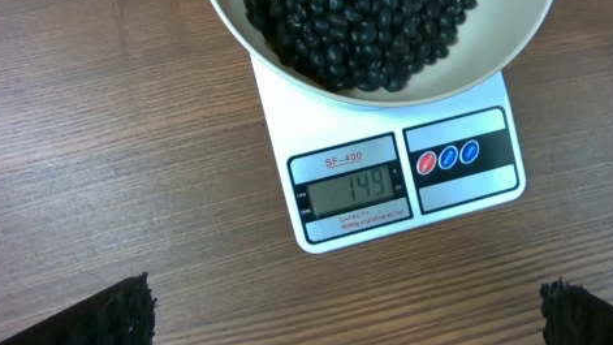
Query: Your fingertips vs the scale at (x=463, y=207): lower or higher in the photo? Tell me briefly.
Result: In the photo, the fingertips appear lower than the scale at (x=463, y=207).
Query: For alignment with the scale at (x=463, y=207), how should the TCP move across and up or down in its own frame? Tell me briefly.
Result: Move the gripper 67mm to the right and 77mm down.
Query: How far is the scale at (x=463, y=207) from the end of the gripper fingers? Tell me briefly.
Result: Approximately 187mm.
